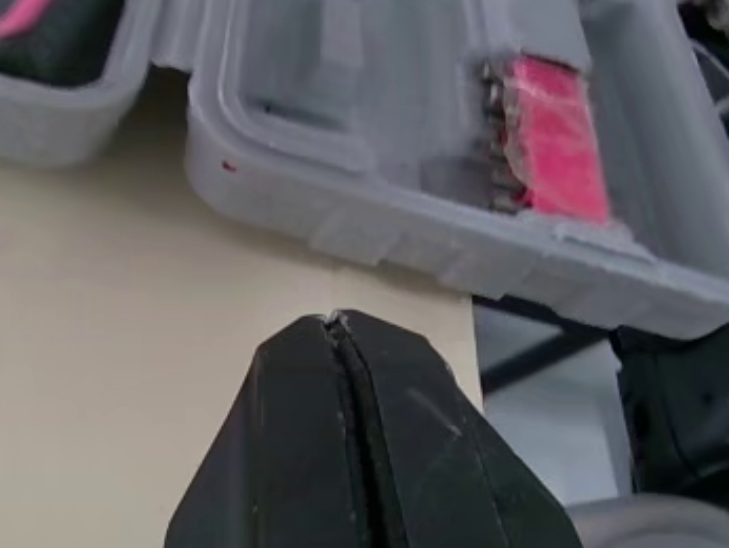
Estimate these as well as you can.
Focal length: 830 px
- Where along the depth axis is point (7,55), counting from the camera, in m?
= 0.123
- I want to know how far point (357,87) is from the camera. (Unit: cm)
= 17.4
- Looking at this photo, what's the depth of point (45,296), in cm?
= 12.6
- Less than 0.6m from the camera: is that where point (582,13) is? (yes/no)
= yes
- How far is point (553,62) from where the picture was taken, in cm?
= 18.6
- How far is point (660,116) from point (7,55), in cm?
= 14.8
